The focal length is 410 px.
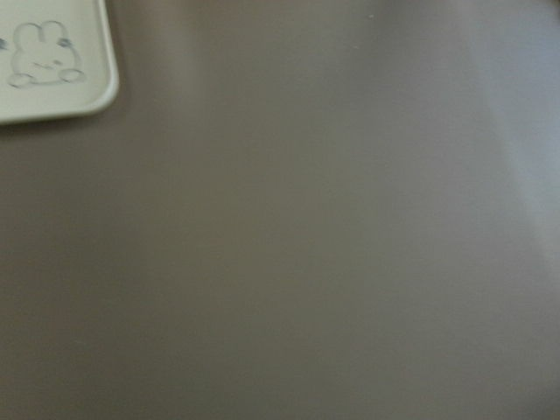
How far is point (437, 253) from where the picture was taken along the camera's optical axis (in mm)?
375

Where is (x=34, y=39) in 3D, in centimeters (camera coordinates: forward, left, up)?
(36.1, 21.9, 15.4)

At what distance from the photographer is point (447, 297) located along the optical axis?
366mm

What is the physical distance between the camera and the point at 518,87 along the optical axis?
438mm

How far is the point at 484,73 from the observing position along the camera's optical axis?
436mm

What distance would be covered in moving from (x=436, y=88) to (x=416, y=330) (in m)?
0.243

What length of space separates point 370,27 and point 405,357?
0.327 metres

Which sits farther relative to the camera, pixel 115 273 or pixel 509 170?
pixel 509 170

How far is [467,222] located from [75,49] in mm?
395

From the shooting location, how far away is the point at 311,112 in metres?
0.390

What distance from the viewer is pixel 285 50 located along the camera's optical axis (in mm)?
402

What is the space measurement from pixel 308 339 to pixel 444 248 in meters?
0.153

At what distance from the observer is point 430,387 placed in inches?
13.52

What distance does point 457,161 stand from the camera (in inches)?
15.85

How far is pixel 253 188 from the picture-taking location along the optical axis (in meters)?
0.361

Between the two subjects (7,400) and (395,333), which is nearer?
(7,400)

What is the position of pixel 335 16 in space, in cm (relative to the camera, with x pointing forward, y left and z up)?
(42.2, -5.7, 20.4)

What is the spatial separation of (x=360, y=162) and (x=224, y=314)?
0.612 feet

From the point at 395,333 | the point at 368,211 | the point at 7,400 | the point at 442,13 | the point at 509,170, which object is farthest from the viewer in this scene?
the point at 442,13

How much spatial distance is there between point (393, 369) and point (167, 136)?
279 mm

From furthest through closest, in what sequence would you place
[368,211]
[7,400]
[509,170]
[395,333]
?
[509,170]
[368,211]
[395,333]
[7,400]

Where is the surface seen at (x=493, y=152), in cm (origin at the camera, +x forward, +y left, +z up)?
(41.2, -21.6, 6.1)

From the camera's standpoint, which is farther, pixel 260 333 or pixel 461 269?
pixel 461 269
